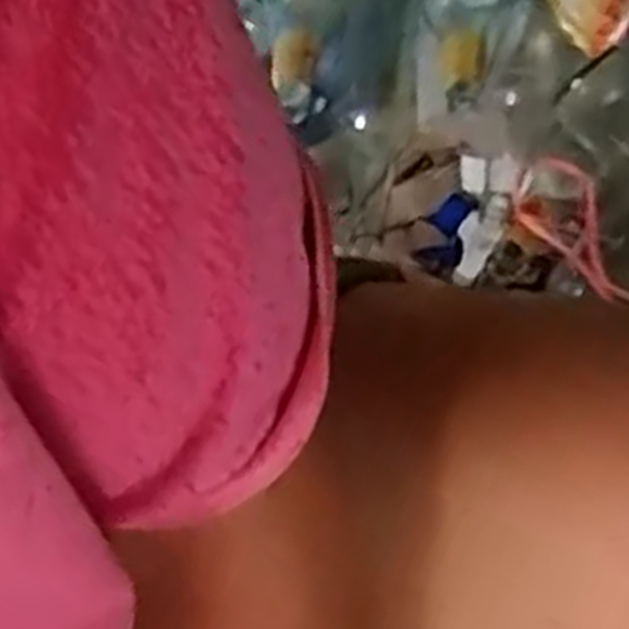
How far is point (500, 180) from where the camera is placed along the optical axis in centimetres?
93.1

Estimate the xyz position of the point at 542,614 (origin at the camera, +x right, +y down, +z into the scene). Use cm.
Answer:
(7.3, 9.6, 38.6)

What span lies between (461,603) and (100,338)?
18.4cm

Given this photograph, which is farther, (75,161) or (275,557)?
(275,557)

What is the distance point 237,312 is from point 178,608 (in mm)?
102

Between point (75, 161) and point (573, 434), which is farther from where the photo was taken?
point (573, 434)

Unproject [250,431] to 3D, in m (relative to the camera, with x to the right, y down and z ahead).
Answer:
(-0.016, 0.030, 0.311)

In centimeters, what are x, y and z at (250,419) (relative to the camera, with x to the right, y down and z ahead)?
(-1.6, 2.7, 30.9)

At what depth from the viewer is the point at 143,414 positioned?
0.946 ft

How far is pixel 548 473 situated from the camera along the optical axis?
1.231 feet

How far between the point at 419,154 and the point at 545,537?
25.06 inches

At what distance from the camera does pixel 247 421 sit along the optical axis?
307 millimetres

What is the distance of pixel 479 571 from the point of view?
0.39 metres

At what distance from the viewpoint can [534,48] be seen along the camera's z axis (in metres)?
0.98

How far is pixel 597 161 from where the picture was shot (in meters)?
0.92

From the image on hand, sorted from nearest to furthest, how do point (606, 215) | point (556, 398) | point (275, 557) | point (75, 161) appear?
point (75, 161), point (275, 557), point (556, 398), point (606, 215)

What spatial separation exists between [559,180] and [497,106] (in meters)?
0.07

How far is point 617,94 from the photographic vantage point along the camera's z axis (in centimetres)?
92.5

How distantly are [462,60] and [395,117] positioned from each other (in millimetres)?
89

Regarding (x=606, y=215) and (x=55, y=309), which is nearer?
(x=55, y=309)

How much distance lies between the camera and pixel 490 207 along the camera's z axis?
3.021ft

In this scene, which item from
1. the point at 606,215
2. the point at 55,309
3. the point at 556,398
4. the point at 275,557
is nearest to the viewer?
the point at 55,309

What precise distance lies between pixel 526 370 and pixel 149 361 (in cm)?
15.4
